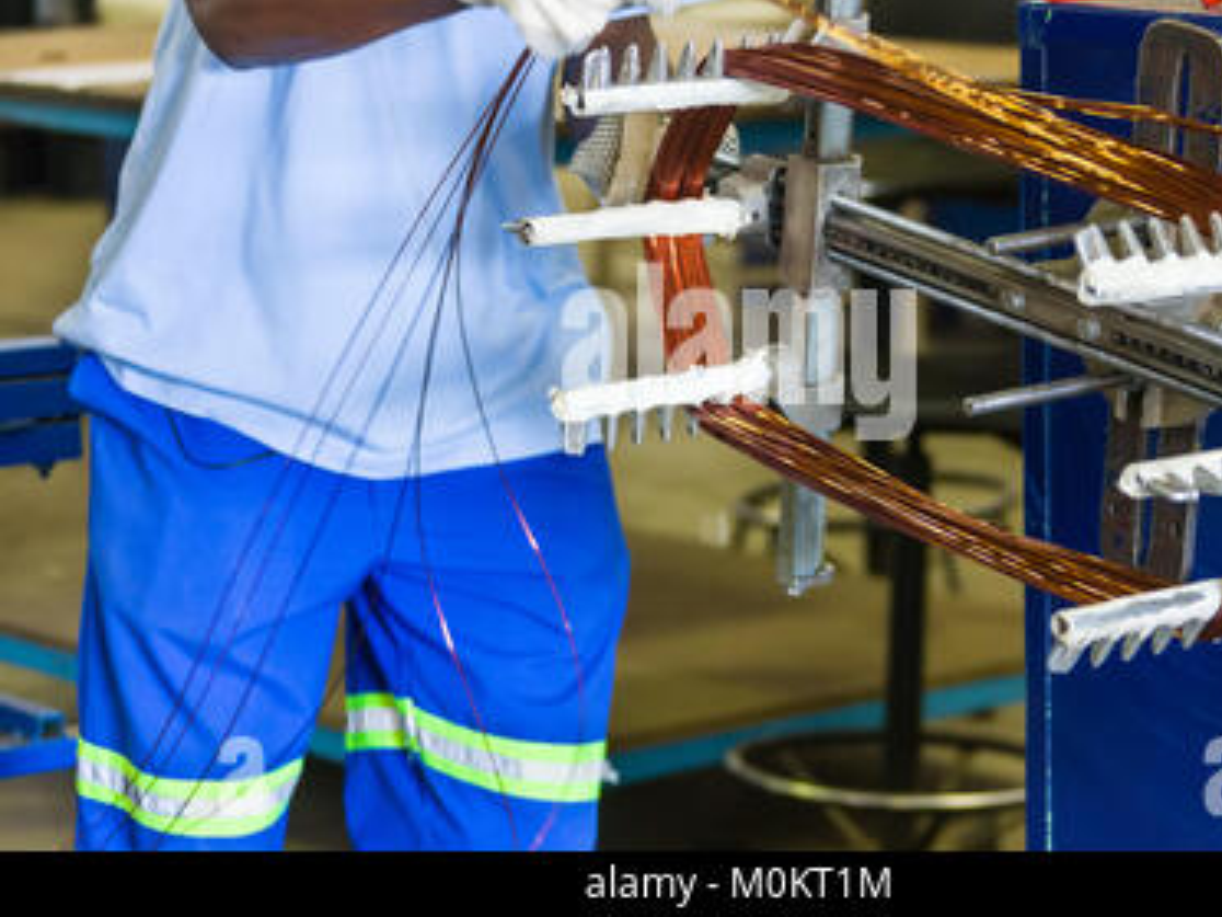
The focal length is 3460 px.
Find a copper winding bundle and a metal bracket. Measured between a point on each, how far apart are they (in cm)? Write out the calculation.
Copper winding bundle: pixel (1082, 169), depth ≈ 261.2 cm
Metal bracket: pixel (1203, 100), depth ≈ 295.1 cm
Difference across the image ≈ 15.9 cm
Depth difference = 295.1 - 261.2 = 33.9 cm
Straight-line distance = sqrt(difference across the image^2 + depth difference^2) = sqrt(15.9^2 + 33.9^2) = 37.4 cm
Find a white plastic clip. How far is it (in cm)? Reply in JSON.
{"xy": [635, 221], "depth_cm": 272.7}
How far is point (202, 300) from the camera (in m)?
3.15
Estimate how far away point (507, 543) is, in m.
3.25
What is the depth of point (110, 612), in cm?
317.1
